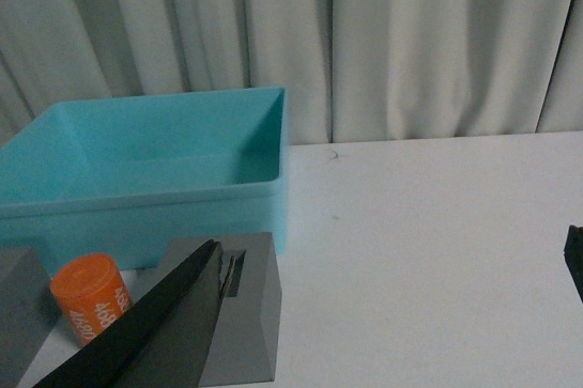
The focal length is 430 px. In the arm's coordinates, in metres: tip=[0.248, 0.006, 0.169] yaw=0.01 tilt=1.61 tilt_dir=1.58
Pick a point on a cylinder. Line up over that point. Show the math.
Cylinder: at (91, 295)
Where the gripper would land: below the picture
Gap right in the picture ≈ -0.204 m
Gap up in the picture ≈ 0.153 m
Picture right, in the arm's axes = (cos(yaw), sin(yaw)) = (cos(0.01), sin(0.01)) = (1.000, 0.010)
Picture up, in the arm's axes = (-sin(yaw), cos(yaw)) = (-0.010, 1.000)
Move = gap right × picture right + gap up × picture up = -0.204 × (1.000, 0.010) + 0.153 × (-0.010, 1.000) = (-0.206, 0.151) m
Goal = tip + move = (0.248, 0.006) + (-0.206, 0.151) = (0.042, 0.157) m
Distance to move = √((-0.206)² + 0.151²) = 0.255 m
Lined up before moving (within 0.02 m)? 0.255 ≥ 0.02, so no
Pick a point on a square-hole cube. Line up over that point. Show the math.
Square-hole cube: at (230, 315)
Where the gripper would land: below the picture
Gap right in the picture ≈ -0.093 m
Gap up in the picture ≈ 0.130 m
Picture right, in the arm's axes = (cos(yaw), sin(yaw)) = (cos(0.01), sin(0.01)) = (1.000, 0.010)
Picture up, in the arm's axes = (-sin(yaw), cos(yaw)) = (-0.010, 1.000)
Move = gap right × picture right + gap up × picture up = -0.093 × (1.000, 0.010) + 0.130 × (-0.010, 1.000) = (-0.094, 0.129) m
Goal = tip + move = (0.248, 0.006) + (-0.094, 0.129) = (0.154, 0.135) m
Distance to move = √((-0.094)² + 0.129²) = 0.160 m
Lined up before moving (within 0.02 m)? 0.160 ≥ 0.02, so no
